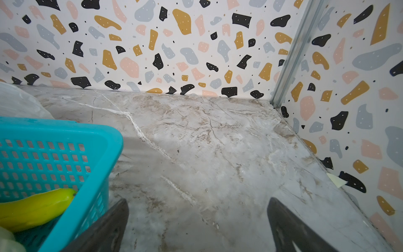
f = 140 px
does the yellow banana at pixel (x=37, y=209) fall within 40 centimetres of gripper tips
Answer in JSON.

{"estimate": true}

